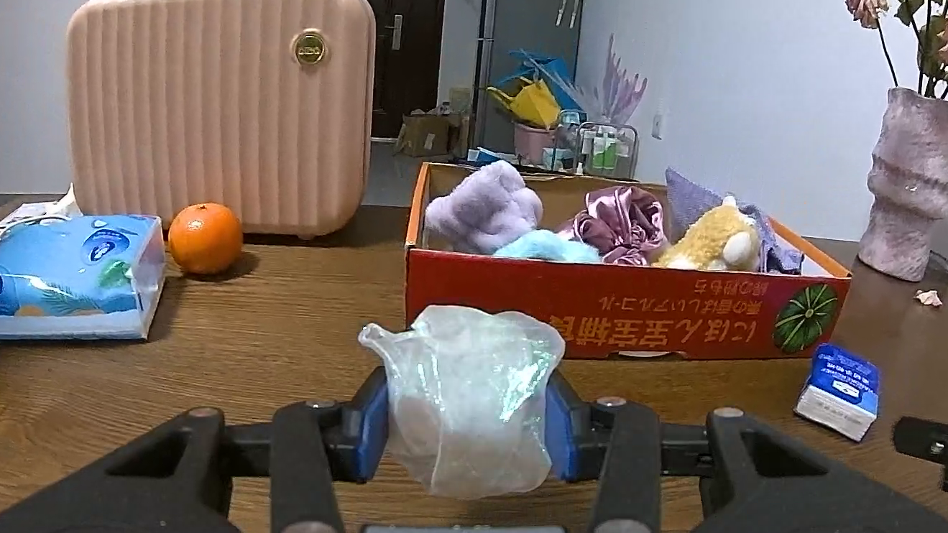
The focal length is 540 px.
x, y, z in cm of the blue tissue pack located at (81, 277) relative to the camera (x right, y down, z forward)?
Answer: [-24.4, 1.8, 27.5]
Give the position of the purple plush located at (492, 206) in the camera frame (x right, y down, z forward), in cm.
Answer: [1.5, -2.6, 33.1]
